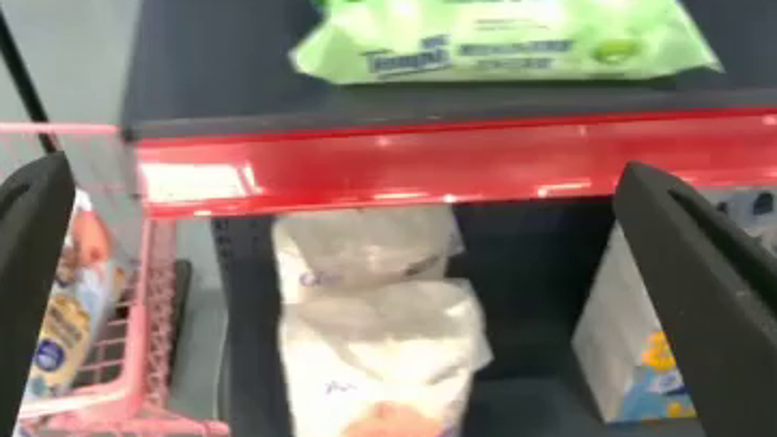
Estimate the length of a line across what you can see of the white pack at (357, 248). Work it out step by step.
True span ≈ 16.8 cm
Edge pixels: (276, 260), (459, 234)
Apparent span = √((459 - 276)² + (260 - 234)²) = 185 px
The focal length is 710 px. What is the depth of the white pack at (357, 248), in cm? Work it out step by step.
Depth = focal length × true span / apparent span = 710 × 16.8 / 185 = 64.5 cm
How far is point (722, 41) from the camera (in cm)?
37.3
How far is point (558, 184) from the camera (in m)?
0.342
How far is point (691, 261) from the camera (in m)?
0.102
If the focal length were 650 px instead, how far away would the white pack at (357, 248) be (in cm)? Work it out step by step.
Depth = focal length × true span / apparent span = 650 × 16.8 / 185 = 59.0 cm
